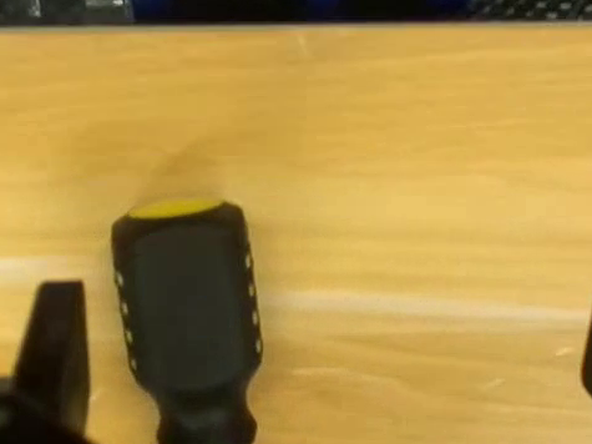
From the surface at column 284, row 279 to the surface at column 389, row 277 it is 2.8 cm.
Measured in 3D, the distance from the surface at column 31, row 412 to the surface at column 124, row 386 is 13.5 cm.
The direct distance between the surface at column 384, row 404 and the surface at column 264, row 368 works out to 3.5 cm.
